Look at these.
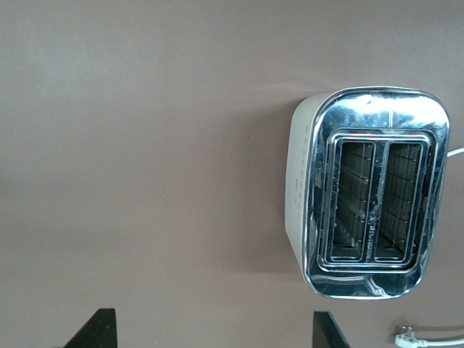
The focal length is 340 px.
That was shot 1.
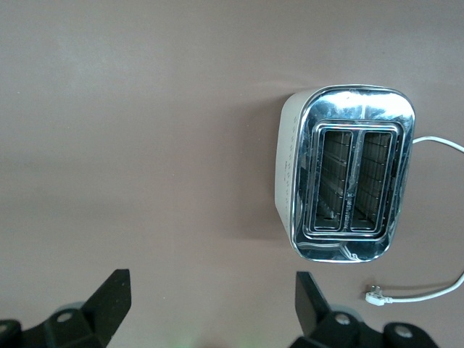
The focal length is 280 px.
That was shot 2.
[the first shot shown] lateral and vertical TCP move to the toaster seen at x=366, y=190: right by 0.160 meters; up by 0.041 meters
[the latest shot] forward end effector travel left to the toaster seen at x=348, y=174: 0.222 meters
